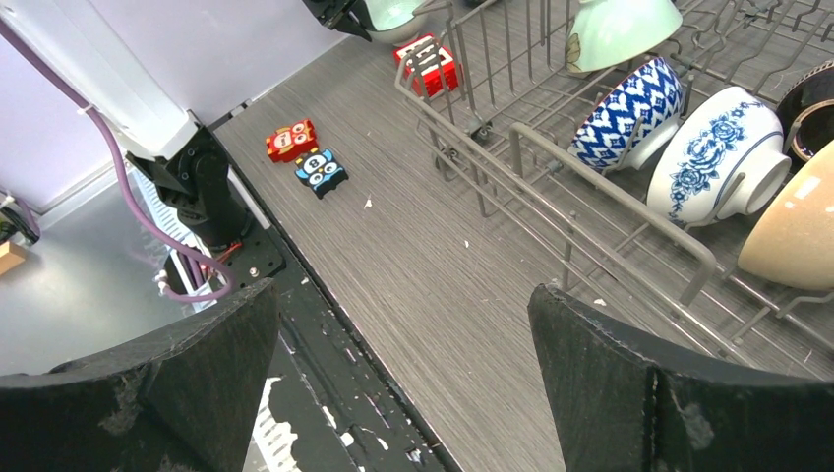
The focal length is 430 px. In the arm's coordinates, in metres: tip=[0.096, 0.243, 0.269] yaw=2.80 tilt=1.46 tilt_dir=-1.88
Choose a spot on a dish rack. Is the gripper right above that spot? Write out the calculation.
Dish rack: at (783, 324)
Where the gripper would land: (483, 427)
Offset right in the picture ≈ 0.251 m
Offset up in the picture ≈ 0.066 m
Picture right, in the arm's axes = (cos(yaw), sin(yaw)) = (cos(2.80), sin(2.80)) = (-0.942, 0.335)
Picture up, in the arm's axes = (-sin(yaw), cos(yaw)) = (-0.335, -0.942)
Move = offset right · picture right + offset up · picture up = 0.251 · (-0.942, 0.335) + 0.066 · (-0.335, -0.942) = (-0.259, 0.022) m
Target = tip + move = (0.096, 0.243) + (-0.259, 0.022) = (-0.163, 0.265) m
Distance to move = √((-0.259)² + 0.022²) = 0.260 m
Lined up (within 0.02 m)? 0.260 ≥ 0.02, so no
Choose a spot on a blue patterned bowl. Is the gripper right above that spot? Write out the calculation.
Blue patterned bowl: at (647, 95)
Where the gripper would land: (483, 427)
Offset right in the picture ≈ 0.170 m
Offset up in the picture ≈ 0.226 m
Picture right, in the arm's axes = (cos(yaw), sin(yaw)) = (cos(2.80), sin(2.80)) = (-0.942, 0.335)
Picture up, in the arm's axes = (-sin(yaw), cos(yaw)) = (-0.335, -0.942)
Move = offset right · picture right + offset up · picture up = 0.170 · (-0.942, 0.335) + 0.226 · (-0.335, -0.942) = (-0.236, -0.156) m
Target = tip + move = (0.096, 0.243) + (-0.236, -0.156) = (-0.140, 0.087) m
Distance to move = √((-0.236)² + (-0.156)²) = 0.283 m
Lined up (within 0.02 m)? 0.283 ≥ 0.02, so no
